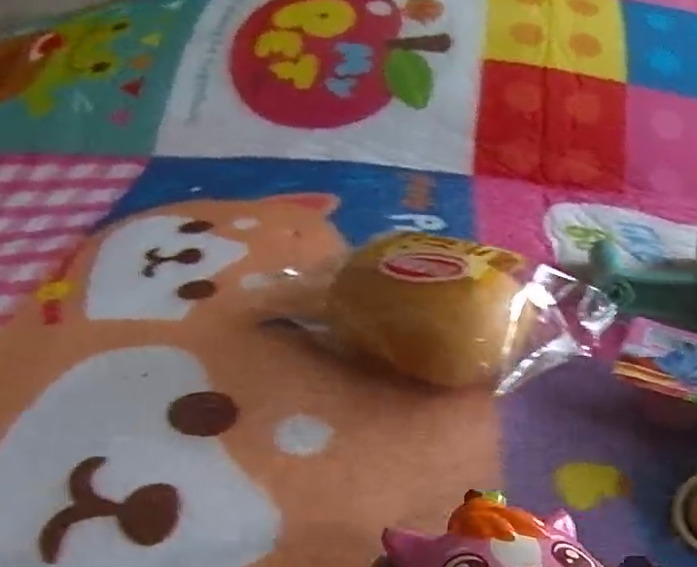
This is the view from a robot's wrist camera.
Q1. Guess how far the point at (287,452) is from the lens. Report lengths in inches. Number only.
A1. 8.3

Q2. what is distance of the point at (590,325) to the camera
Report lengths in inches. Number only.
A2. 9.6

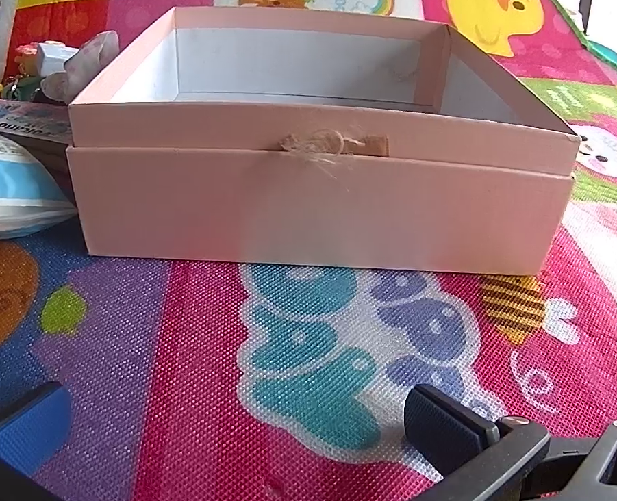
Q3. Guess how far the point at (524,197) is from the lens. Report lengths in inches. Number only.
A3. 7.5

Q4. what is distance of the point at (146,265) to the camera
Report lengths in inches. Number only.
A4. 8.0

